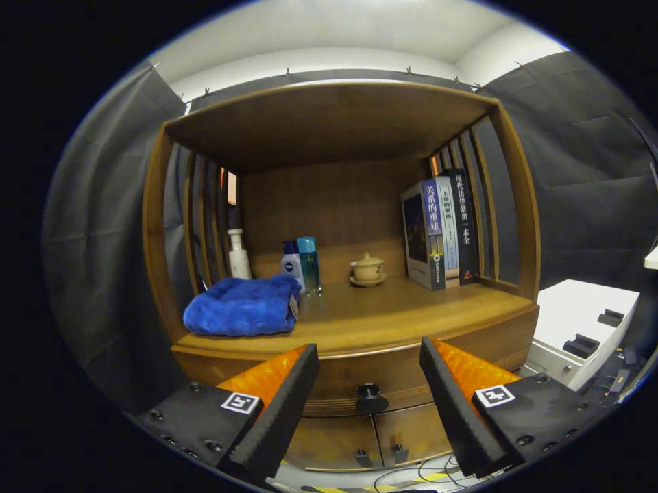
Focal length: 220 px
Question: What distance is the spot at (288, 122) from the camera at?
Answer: 34.9 cm

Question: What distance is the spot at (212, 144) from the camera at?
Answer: 37.1 cm

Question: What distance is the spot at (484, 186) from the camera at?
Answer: 34.2 cm

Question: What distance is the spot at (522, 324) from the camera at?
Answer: 21.4 cm

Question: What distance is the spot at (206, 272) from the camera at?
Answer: 40.0 cm

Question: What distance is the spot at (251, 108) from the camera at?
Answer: 27.9 cm

